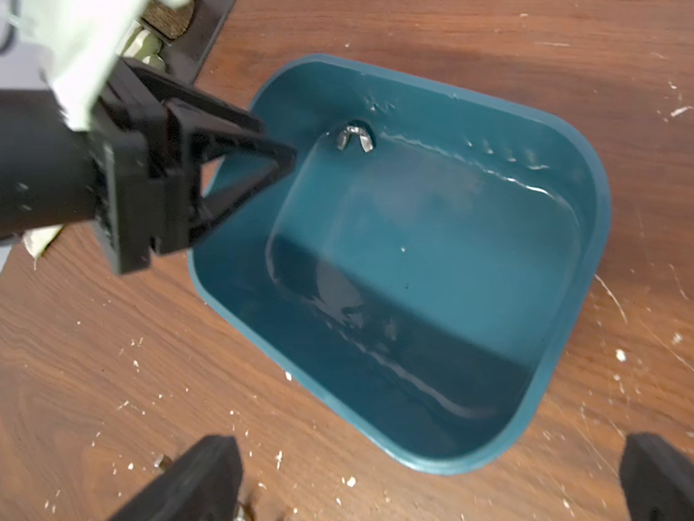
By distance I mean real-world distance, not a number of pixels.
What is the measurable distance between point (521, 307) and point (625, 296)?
0.055 metres

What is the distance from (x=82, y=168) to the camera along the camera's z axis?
0.631ft

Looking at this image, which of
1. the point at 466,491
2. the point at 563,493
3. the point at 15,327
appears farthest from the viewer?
the point at 15,327

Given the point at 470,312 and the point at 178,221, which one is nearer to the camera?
the point at 178,221

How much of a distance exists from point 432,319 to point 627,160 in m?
0.147

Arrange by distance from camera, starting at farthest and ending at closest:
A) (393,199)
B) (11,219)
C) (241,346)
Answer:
(241,346), (393,199), (11,219)

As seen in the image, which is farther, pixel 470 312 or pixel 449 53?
pixel 449 53

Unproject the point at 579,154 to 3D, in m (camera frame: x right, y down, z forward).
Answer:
(0.110, -0.046, 0.180)

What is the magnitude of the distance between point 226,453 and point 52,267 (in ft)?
1.727

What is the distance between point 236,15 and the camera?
46.5cm

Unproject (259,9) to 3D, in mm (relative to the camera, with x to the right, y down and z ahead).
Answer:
(-89, -251, 447)

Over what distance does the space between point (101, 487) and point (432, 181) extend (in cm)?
35.8

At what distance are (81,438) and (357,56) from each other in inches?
15.64

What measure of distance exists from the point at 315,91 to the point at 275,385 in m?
0.202

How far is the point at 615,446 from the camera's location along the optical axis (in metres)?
0.200

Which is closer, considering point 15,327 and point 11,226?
point 11,226

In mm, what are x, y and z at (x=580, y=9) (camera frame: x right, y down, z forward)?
(161, -161, 256)

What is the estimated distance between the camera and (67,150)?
188mm

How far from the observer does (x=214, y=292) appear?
0.937 ft

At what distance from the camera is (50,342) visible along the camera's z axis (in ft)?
1.608

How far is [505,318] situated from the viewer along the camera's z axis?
23.8cm

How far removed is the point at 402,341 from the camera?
271mm

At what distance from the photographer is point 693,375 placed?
187mm
